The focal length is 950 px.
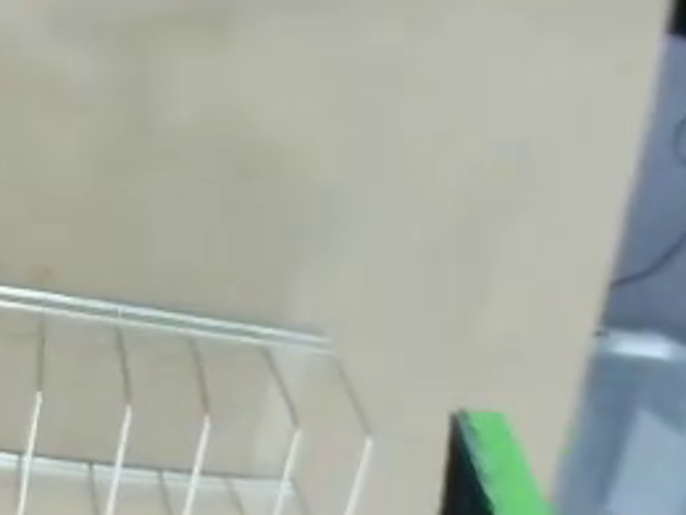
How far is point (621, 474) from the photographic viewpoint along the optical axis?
63.25 inches

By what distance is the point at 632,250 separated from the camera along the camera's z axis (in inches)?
60.80

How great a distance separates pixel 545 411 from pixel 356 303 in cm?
13.0

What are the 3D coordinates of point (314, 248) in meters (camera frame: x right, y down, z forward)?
(-0.014, -0.005, 0.478)

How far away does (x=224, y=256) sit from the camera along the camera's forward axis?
1.539ft

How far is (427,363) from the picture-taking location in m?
0.504

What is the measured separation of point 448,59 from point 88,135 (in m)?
0.182

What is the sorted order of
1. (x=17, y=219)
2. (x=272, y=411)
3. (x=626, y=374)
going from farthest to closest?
(x=626, y=374) → (x=272, y=411) → (x=17, y=219)

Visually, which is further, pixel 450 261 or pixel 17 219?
pixel 450 261

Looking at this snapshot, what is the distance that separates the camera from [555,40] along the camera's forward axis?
48.1 cm

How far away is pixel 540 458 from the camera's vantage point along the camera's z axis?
532 millimetres

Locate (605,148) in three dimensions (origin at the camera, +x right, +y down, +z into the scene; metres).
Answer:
(0.142, -0.058, 0.499)

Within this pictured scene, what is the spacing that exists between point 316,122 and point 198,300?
0.107 metres

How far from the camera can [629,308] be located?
1.576 metres

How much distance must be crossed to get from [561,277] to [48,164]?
0.275 meters

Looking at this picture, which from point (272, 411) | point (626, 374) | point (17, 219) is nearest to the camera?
point (17, 219)

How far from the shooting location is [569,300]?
514 mm

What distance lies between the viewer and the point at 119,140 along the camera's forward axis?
44.7 cm

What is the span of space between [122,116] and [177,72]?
0.034m

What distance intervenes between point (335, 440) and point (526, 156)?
180 millimetres

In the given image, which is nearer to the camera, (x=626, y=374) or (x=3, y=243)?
(x=3, y=243)

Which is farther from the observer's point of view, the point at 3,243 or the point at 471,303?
the point at 471,303

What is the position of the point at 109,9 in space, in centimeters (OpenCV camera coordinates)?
(-10.9, -11.8, 43.2)
